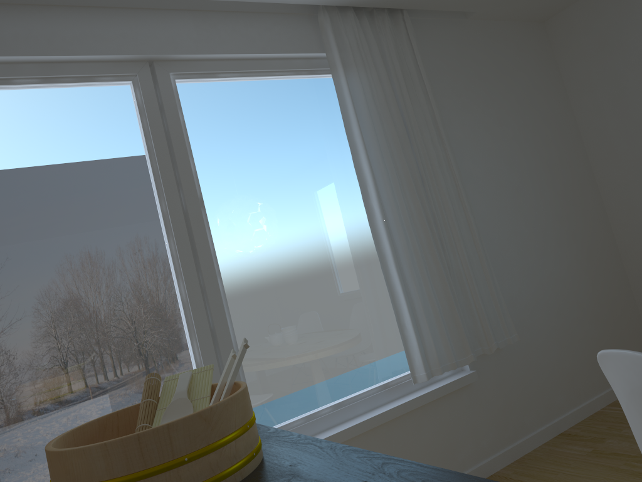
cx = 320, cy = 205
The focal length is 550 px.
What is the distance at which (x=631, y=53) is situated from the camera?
3.76 m

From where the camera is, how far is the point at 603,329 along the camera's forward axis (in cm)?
375

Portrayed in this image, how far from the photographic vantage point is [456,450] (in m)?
2.93

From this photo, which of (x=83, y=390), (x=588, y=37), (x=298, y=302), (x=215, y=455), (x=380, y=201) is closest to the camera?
(x=215, y=455)

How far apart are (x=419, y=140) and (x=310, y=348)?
134 centimetres

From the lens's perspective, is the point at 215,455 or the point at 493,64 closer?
the point at 215,455

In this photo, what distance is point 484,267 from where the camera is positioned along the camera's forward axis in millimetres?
3239

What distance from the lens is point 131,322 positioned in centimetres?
238

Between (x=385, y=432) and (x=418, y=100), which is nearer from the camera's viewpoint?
(x=385, y=432)

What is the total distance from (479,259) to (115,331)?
203cm

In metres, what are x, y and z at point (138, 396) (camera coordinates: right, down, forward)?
(-0.77, 0.80, 2.33)

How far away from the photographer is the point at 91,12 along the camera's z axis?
2.53m

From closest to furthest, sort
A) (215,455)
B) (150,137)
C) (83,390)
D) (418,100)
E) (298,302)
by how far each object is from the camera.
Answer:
1. (215,455)
2. (83,390)
3. (150,137)
4. (298,302)
5. (418,100)

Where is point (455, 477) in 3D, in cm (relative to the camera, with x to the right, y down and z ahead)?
(18, 36, 74)

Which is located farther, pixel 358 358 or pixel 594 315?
pixel 594 315

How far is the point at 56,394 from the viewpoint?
2185mm

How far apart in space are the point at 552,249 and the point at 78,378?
9.62ft

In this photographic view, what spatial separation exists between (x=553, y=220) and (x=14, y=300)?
3.21m

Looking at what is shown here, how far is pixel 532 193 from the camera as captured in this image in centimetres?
372

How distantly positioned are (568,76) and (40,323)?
384cm

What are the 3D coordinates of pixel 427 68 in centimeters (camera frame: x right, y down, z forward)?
(68, -87, 352)

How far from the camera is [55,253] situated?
230 cm

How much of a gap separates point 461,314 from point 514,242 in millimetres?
785
